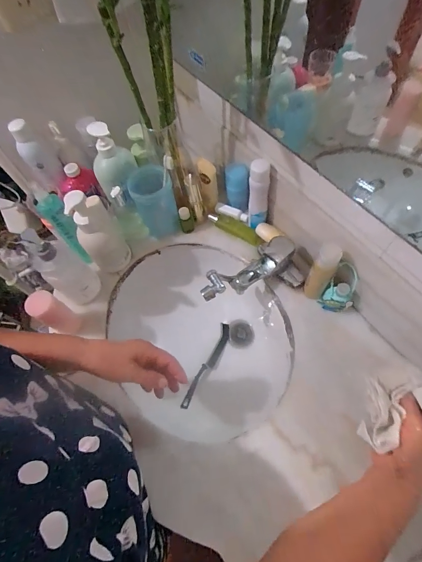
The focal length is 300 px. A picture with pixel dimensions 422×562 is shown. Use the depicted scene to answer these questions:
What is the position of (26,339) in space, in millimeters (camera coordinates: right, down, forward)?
(-236, 75, 389)

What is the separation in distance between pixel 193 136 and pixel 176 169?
11.26 inches

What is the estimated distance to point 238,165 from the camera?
619mm

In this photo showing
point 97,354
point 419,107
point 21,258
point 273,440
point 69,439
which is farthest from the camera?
point 21,258

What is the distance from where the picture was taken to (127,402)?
54.8 cm

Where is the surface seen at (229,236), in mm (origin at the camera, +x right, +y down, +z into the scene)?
(42, -100, 683)

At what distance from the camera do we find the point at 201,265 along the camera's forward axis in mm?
759

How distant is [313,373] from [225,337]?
0.897 feet

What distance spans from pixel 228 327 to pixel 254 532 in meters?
0.41

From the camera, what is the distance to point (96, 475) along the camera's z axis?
26.3 centimetres

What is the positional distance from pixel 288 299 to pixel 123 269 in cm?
36.6

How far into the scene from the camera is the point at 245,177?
64.1cm

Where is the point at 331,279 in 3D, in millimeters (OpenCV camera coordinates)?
(219, -3, 554)

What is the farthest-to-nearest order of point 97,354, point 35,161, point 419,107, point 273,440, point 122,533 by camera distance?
1. point 419,107
2. point 35,161
3. point 273,440
4. point 97,354
5. point 122,533

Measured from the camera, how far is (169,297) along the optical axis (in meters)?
0.77

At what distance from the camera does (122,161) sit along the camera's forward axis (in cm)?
64.0

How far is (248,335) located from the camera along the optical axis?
2.437 ft

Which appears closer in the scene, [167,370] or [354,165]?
[167,370]

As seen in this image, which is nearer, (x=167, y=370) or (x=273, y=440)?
(x=167, y=370)

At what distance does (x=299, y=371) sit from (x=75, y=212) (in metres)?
0.49

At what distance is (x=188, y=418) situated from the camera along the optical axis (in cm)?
61.6

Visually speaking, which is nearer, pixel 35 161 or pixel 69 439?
pixel 69 439

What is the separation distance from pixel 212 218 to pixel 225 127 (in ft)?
0.62
